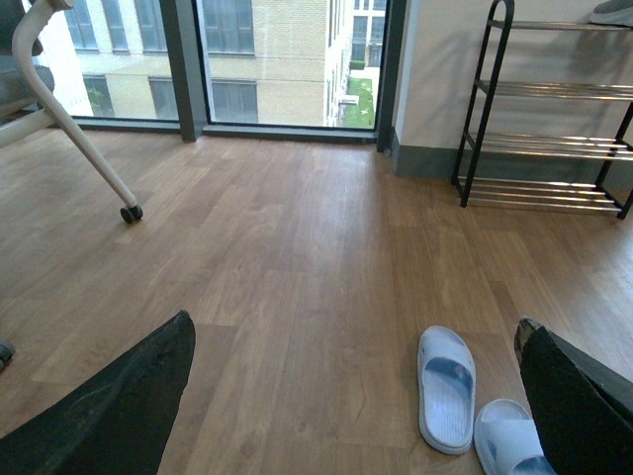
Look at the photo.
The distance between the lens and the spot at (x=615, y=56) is 1170 mm.
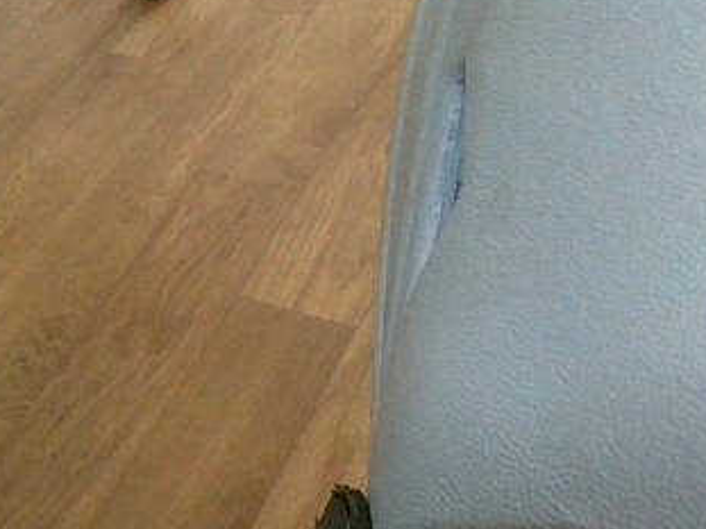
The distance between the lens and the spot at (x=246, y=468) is 610 mm.
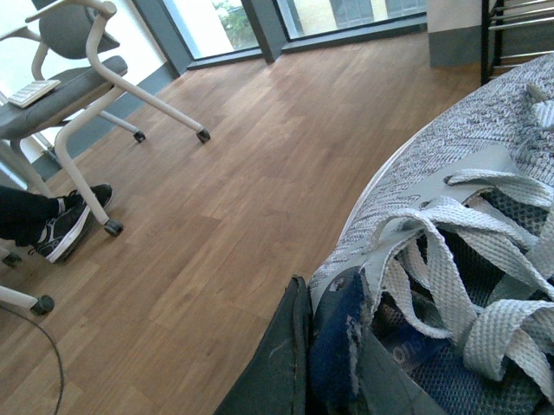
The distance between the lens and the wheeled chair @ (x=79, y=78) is 1032 mm.
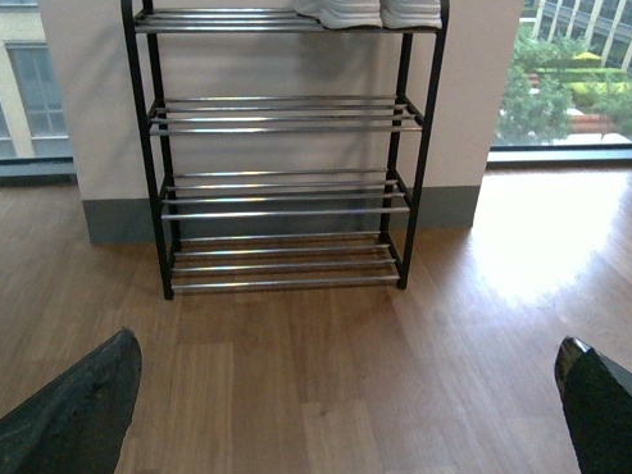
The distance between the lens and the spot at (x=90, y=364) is 82 mm.
